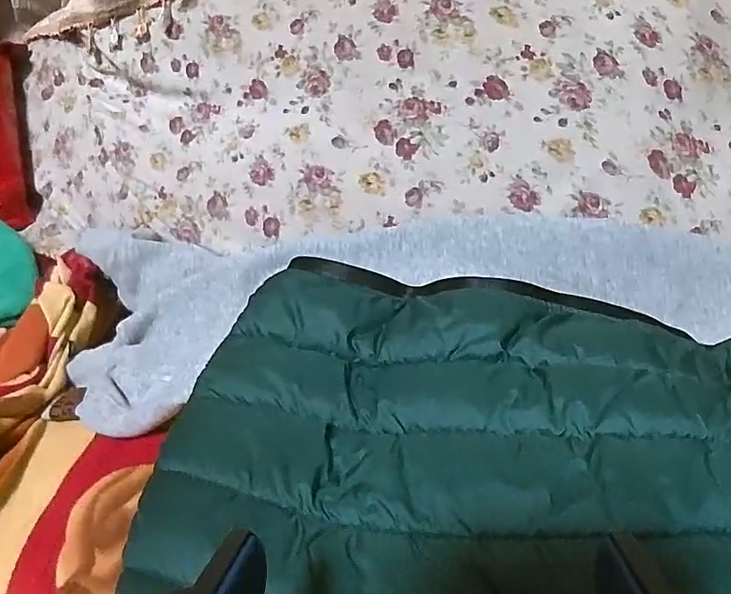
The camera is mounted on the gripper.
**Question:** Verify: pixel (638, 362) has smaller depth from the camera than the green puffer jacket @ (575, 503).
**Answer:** No

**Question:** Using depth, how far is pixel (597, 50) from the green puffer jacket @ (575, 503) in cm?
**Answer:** 45.1 cm

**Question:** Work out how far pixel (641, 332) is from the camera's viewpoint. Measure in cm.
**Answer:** 21.9 cm

